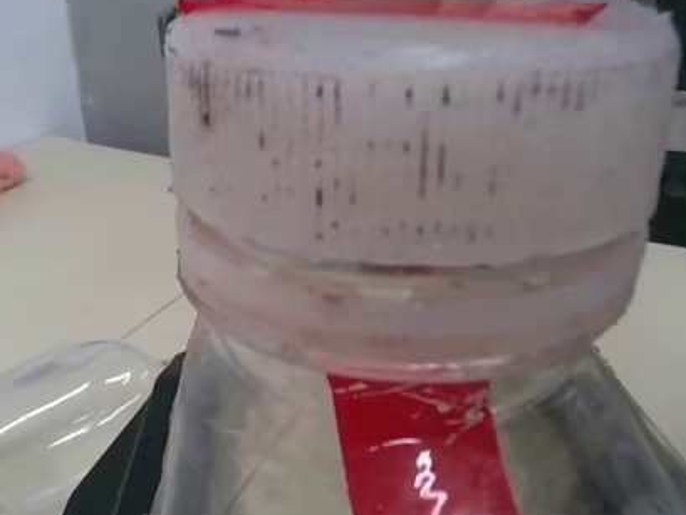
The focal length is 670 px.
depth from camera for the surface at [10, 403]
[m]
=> 0.274
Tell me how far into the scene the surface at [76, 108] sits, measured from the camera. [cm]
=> 87.4
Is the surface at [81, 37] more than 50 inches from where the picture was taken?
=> no
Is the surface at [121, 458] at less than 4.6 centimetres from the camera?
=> no
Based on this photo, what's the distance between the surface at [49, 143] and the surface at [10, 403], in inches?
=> 22.9
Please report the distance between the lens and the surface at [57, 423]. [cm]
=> 28.0
